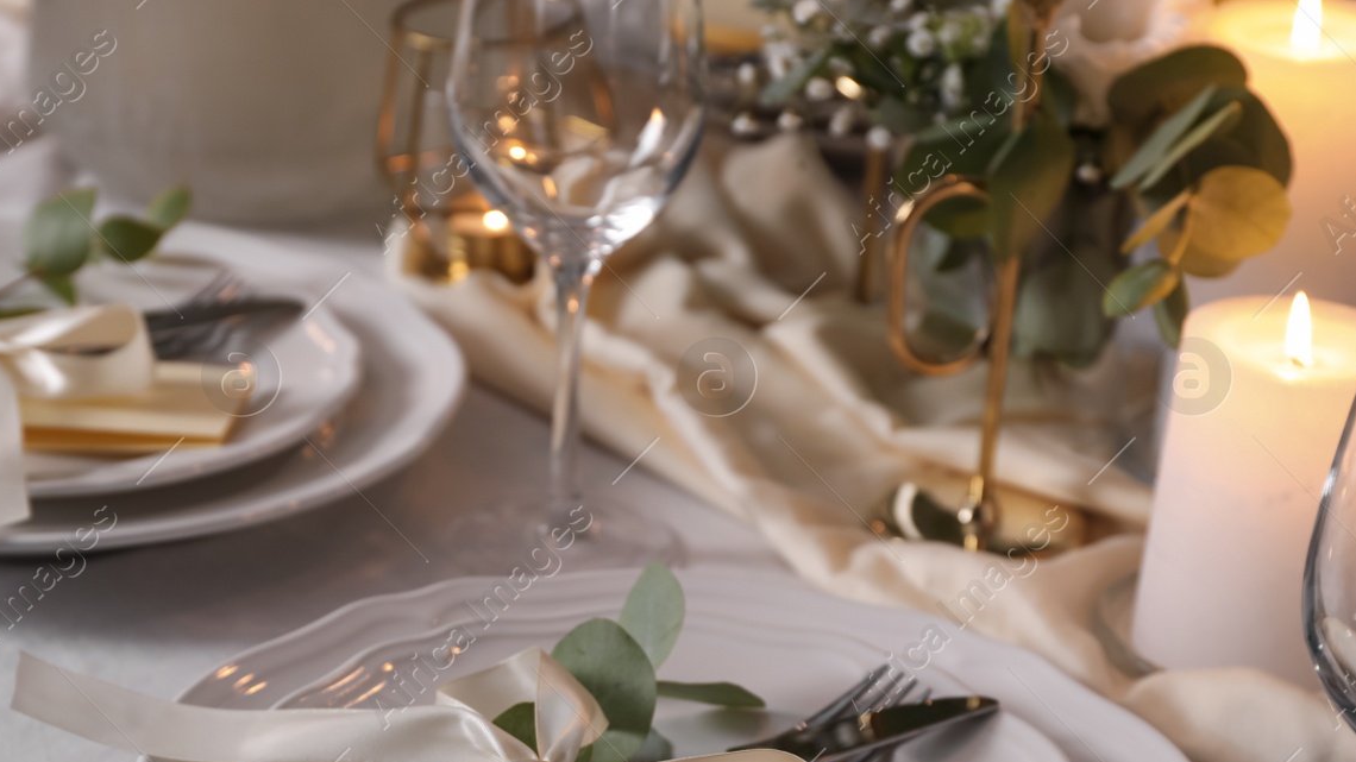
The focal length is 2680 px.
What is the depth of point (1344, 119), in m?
0.863
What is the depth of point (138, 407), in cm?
92.3
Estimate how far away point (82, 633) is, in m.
0.874
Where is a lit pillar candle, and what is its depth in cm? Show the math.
Pixel: (1245, 479)
Opposite edges: (1203, 666), (1287, 301)
Size in pixels = √((1287 − 1203)² + (666 − 301)²) = 375 px
Actual size ≈ 11.2 cm
Distance = focal length × actual size / size in pixels = 2680 × 11.2 / 375 = 80.0 cm
